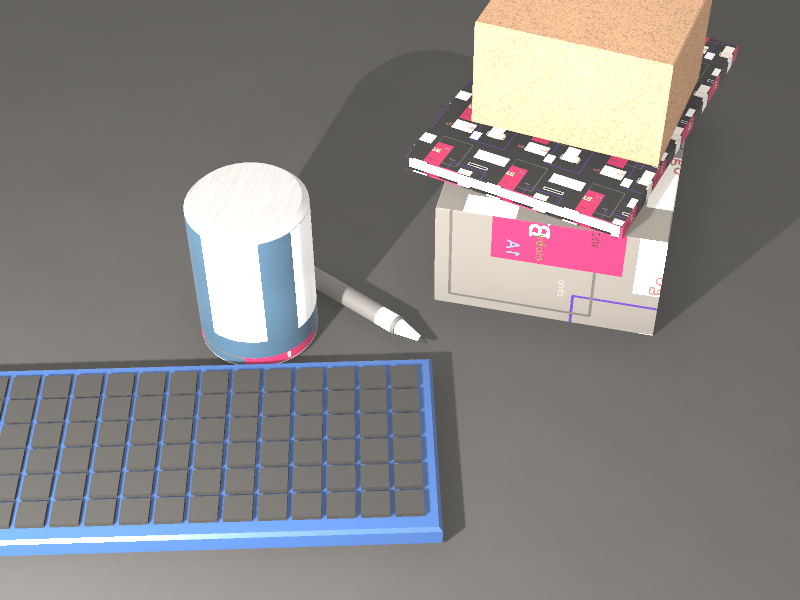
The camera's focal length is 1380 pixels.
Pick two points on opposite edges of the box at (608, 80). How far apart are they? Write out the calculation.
Physical span ≈ 14.8 cm
Edges: (473, 76), (695, 83)
Apparent span = √((695 − 473)² + (83 − 76)²) = 222 px
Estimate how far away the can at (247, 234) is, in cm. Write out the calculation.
Physical span ≈ 12.3 cm
Edges: (243, 163), (257, 363)
Apparent span = √((257 − 243)² + (363 − 163)²) = 200 px
Distance = focal length × physical span / apparent span = 1380 × 12.3 / 200 = 84.9 cm
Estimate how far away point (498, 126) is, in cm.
88.3
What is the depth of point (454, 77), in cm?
108.0
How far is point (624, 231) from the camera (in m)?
0.821
